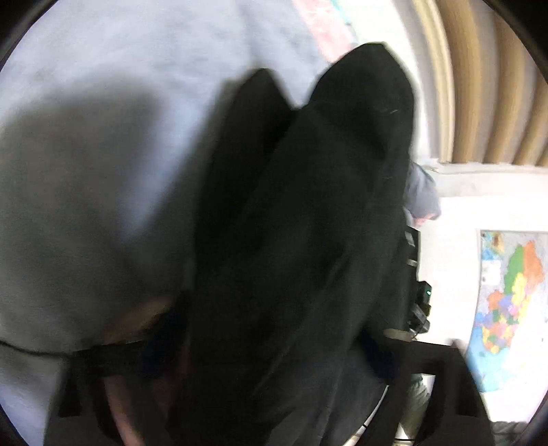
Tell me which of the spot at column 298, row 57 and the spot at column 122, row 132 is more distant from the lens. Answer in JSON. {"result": "spot at column 298, row 57"}
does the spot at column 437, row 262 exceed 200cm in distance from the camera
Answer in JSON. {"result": false}
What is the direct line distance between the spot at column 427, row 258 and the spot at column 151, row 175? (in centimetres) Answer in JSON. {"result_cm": 115.7}
